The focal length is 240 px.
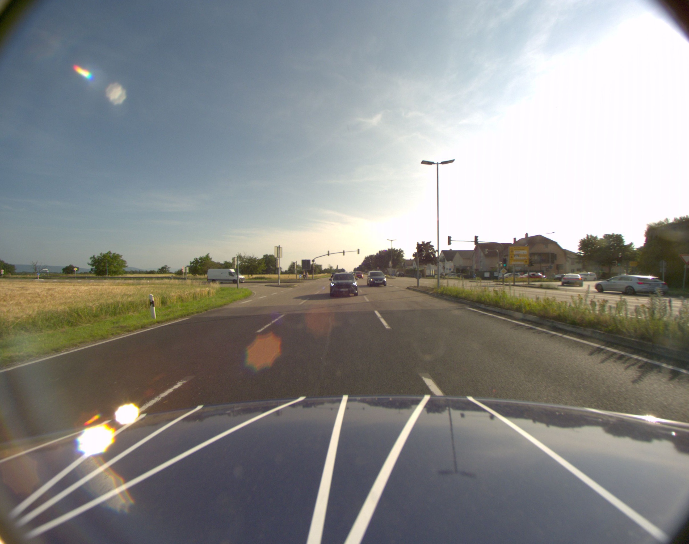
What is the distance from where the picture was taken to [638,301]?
13655mm

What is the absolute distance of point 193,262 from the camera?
7421cm

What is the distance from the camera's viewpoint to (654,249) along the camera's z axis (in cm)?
2466

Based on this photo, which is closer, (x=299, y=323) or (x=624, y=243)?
(x=299, y=323)

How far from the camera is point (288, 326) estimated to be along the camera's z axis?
772 cm

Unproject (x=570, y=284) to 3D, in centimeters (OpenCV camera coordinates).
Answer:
(2645, 113, 2853)

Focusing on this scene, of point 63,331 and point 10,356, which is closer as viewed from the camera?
point 10,356

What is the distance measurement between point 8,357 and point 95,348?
60.2 inches

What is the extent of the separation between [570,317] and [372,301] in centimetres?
863

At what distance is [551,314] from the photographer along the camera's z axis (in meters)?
6.60

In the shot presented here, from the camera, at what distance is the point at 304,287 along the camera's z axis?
97.0ft

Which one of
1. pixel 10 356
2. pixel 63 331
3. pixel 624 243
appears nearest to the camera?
pixel 10 356

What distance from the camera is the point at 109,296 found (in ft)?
46.9

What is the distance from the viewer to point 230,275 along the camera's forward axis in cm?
4190

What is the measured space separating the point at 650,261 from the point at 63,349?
4256 centimetres

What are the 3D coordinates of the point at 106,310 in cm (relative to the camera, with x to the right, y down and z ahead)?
(-1048, 158, 1059)

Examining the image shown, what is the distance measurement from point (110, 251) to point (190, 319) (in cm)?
9539

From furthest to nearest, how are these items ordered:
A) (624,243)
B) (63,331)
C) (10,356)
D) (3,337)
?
1. (624,243)
2. (63,331)
3. (3,337)
4. (10,356)

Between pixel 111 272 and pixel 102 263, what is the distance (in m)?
3.56

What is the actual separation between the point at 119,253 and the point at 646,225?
384 ft

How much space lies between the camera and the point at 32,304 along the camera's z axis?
12.9 meters

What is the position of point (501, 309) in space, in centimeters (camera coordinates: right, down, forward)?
(551, 122, 857)
